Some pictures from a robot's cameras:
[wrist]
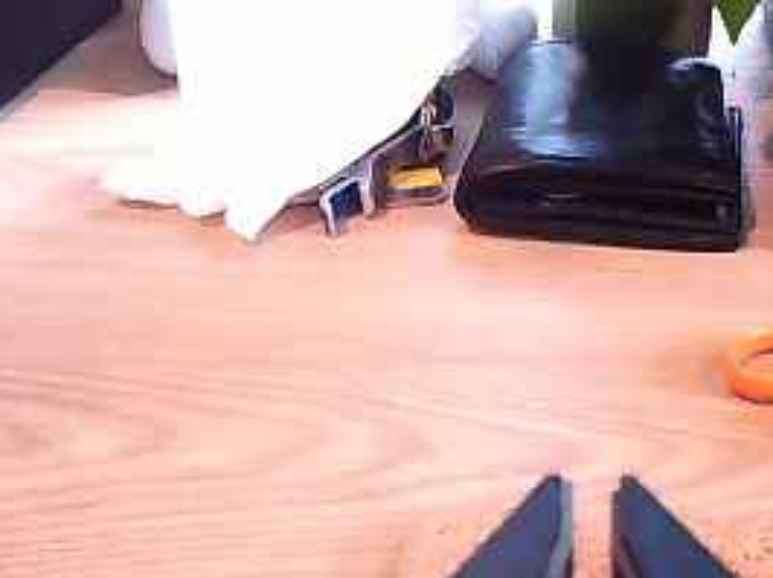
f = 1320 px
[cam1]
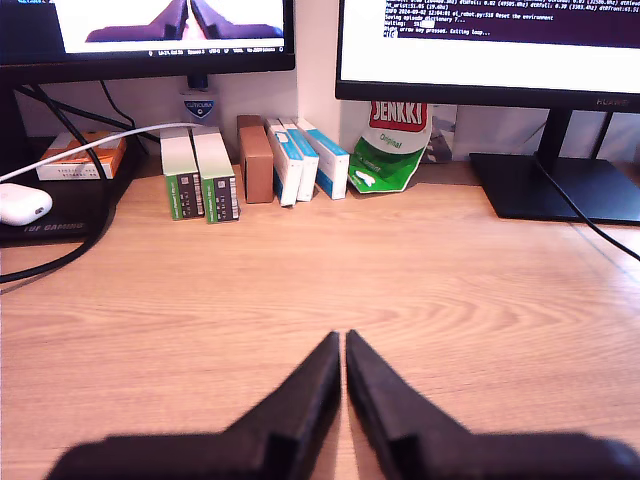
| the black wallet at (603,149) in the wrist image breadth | 3.5 inches |
